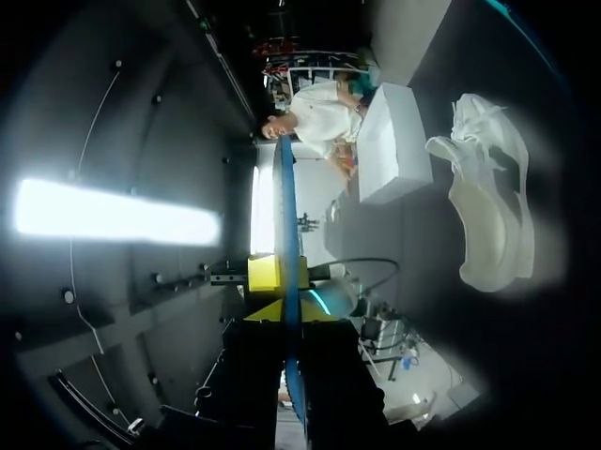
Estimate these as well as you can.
> how far away is pixel 178,82 from the camera in this shot
(Unit: meters)
2.02
> So which is further, pixel 268,106 or pixel 380,77?
pixel 268,106
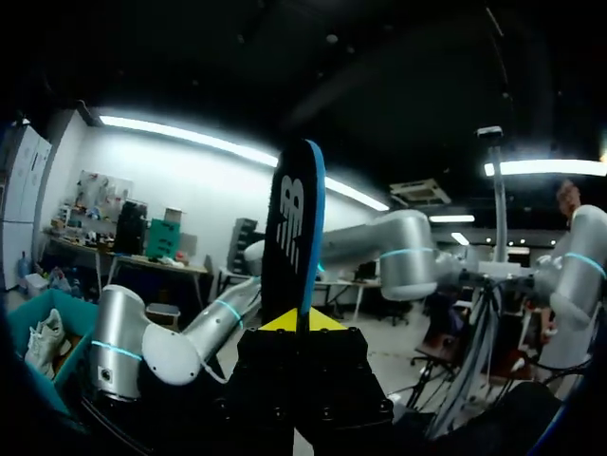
> how far away is pixel 424,88 from the camera in this shot
(Unit: meters)
1.61
> So which is further, pixel 162,109 or pixel 452,326?
pixel 162,109
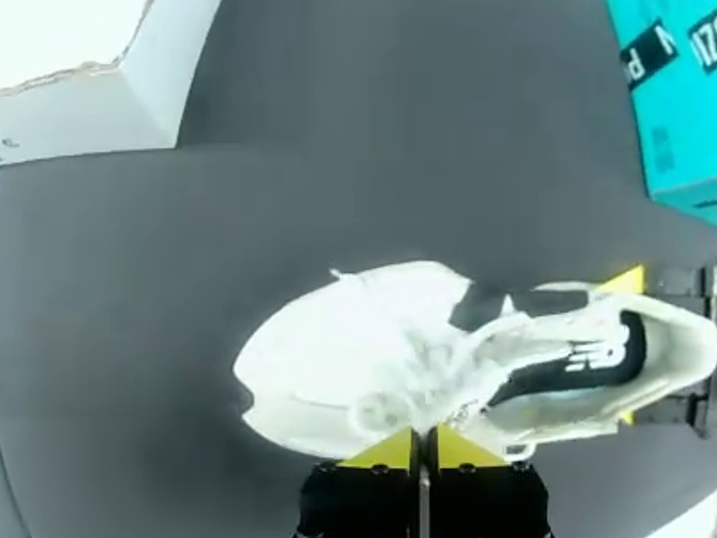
> how far away is pixel 708,238 from the camera in this shot
(Unit: meters)
0.30
> So which is further, pixel 181,56 or pixel 299,90?
pixel 299,90
